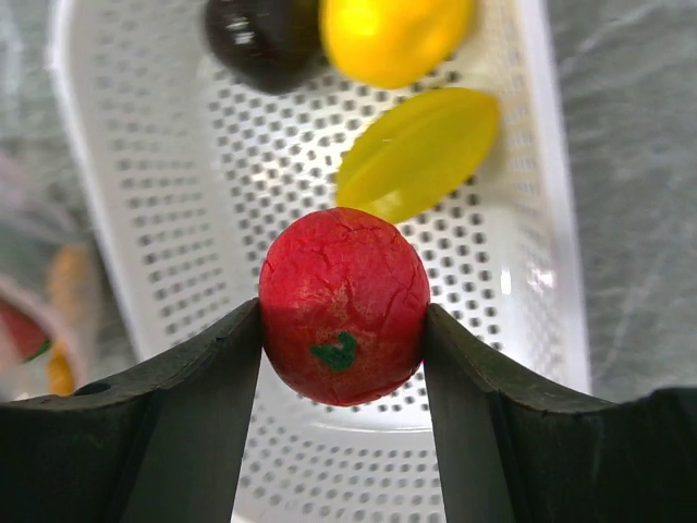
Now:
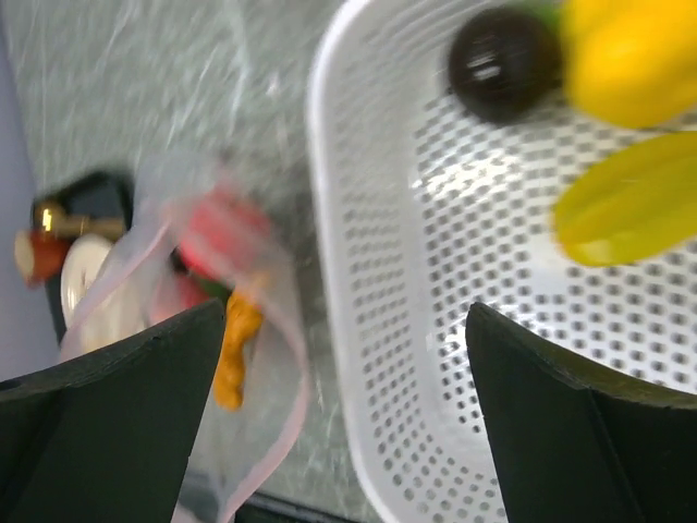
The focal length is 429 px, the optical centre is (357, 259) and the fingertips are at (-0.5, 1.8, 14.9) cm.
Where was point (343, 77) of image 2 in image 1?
[95, 47]
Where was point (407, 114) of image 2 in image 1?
[197, 86]
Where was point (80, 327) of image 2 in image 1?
out of view
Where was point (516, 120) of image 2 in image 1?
[295, 86]
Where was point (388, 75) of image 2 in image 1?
[161, 44]
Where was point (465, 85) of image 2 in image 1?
[227, 49]
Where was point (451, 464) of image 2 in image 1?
[296, 442]
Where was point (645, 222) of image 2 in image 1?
[410, 180]
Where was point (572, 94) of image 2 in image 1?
[329, 54]
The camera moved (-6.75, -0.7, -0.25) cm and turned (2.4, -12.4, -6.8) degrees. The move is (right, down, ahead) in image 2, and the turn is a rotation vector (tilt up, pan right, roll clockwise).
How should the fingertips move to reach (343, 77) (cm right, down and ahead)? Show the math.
Match in image 1: (95, 47)
Lens distortion: small
Corrected for the turn = (95, 47) rotated by (-2.4, 12.4, 6.8) degrees = (235, 66)
Parallax in x = 235 - 343 = -108 px
Pixels from centre = 235 - 357 = -122 px
Depth = (focal length * move right - pixels from centre * move ahead) / parallax = (429 * (-6.75) - (-122) * (-0.25)) / (-108) = (-2895.75 - 30.5) / (-108) = -2926.25 / (-108) = 27.1 cm
Right of the camera = (x - centre x) * depth / focal length = (343 - 357) * 27.1 / 429 = -0.9 cm
Down from the camera = (y - centre y) * depth / focal length = (77 - 259) * 27.1 / 429 = -11.5 cm
From the fingertips = (right, down, depth) - fingertips = (-0.9, -11.5, 27.1) - (-0.5, 1.8, 14.9) = (-0.4, -13.3, 12.2) cm
Would the fingertips close on that exact spot? no
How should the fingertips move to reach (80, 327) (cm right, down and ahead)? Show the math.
Match in image 1: out of view, so can't triangulate
Depth by eye: about 18.7 cm
Right of the camera = (x - centre x) * depth / focal length = (80 - 357) * 18.7 / 429 = -12.1 cm
Down from the camera = (y - centre y) * depth / focal length = (327 - 259) * 18.7 / 429 = 3.0 cm
From the fingertips = (right, down, depth) - fingertips = (-12.1, 3.0, 18.7) - (-0.5, 1.8, 14.9) = (-11.6, 1.2, 3.8) cm
Would the fingertips close on that exact spot? no
